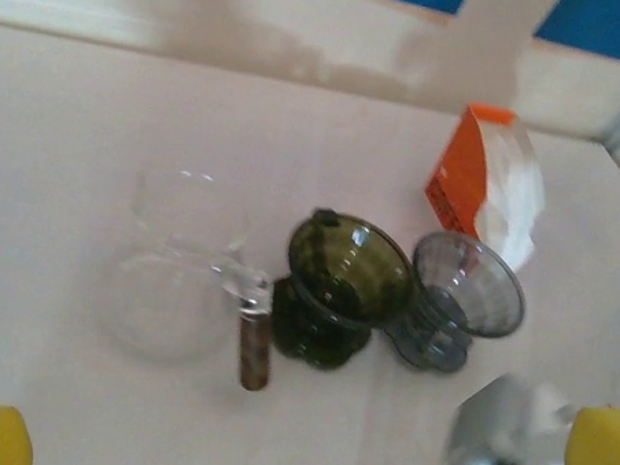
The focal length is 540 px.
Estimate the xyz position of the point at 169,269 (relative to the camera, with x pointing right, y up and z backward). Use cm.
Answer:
(-11.8, -3.1, -44.9)

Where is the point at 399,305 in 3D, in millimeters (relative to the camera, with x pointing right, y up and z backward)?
(68, -55, -412)

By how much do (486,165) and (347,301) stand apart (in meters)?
0.197

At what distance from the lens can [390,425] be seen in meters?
0.431

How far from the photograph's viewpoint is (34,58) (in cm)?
55.1

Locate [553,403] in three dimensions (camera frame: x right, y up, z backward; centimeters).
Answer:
(7.9, -5.6, -17.8)

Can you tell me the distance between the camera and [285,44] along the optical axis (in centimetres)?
66.8

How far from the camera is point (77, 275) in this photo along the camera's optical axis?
16.36 inches

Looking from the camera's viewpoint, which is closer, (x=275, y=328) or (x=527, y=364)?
(x=275, y=328)

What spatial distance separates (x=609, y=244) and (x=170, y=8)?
0.622m

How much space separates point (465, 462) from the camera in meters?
0.163

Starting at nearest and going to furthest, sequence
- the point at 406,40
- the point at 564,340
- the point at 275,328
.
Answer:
1. the point at 275,328
2. the point at 564,340
3. the point at 406,40

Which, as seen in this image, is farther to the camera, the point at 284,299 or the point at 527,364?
the point at 527,364

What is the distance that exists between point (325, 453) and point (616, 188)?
25.81 inches

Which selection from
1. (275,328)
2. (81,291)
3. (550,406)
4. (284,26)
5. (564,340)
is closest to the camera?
(550,406)

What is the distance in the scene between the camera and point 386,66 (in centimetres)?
72.6

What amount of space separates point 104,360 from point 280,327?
0.138 meters

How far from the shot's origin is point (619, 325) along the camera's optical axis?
615 mm

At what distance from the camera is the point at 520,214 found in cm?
54.4

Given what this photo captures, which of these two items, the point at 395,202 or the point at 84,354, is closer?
the point at 84,354

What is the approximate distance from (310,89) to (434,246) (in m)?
0.314

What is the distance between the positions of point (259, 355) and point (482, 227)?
0.953ft

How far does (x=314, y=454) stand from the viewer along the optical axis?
0.394 metres
